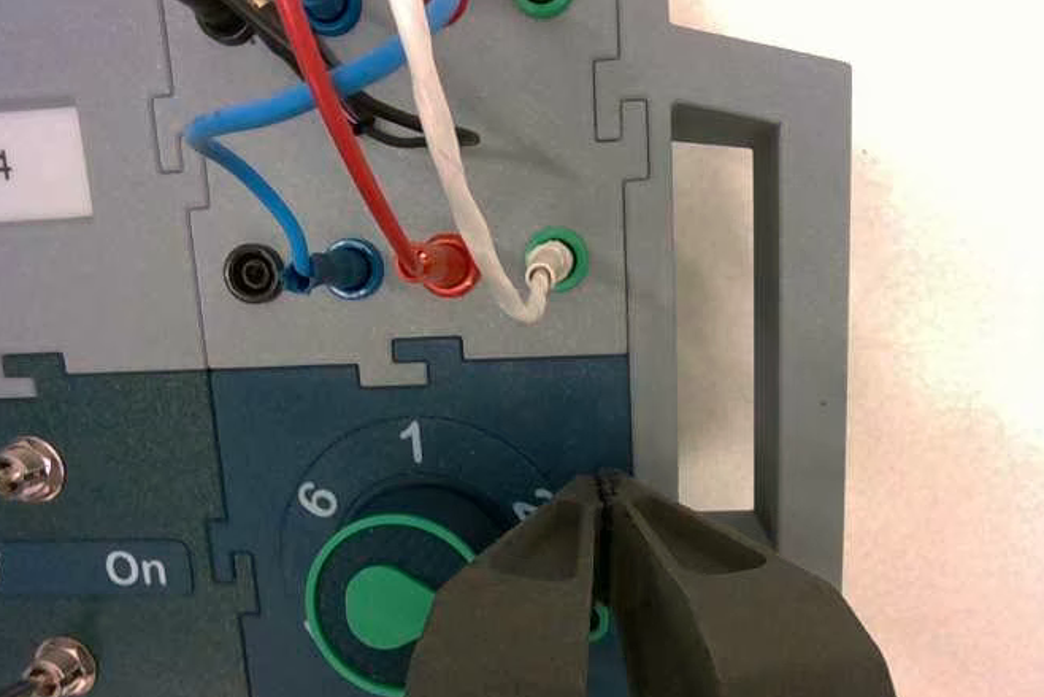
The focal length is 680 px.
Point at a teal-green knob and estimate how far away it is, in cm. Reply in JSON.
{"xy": [389, 604], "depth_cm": 14.0}
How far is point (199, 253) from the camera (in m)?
0.15
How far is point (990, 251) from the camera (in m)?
0.22
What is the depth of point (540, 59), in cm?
14.1
